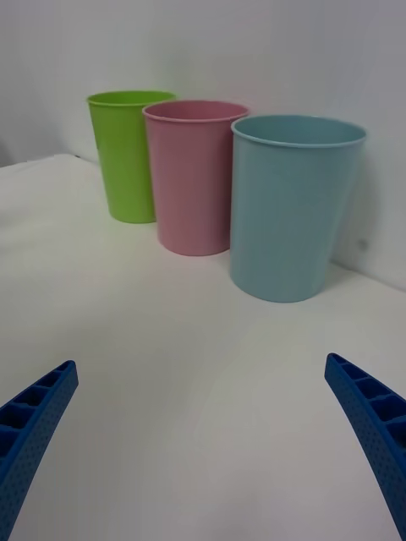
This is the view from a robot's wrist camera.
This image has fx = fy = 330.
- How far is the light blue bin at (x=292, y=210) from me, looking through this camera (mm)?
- ~397 mm
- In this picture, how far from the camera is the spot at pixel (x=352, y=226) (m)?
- ~0.514 m
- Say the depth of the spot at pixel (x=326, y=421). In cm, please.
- ~33.0 cm
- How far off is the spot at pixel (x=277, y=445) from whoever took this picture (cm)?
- ~31.1 cm
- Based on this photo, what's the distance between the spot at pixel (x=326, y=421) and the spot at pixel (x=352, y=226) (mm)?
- ~308 mm
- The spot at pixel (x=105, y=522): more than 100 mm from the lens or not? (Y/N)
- Y
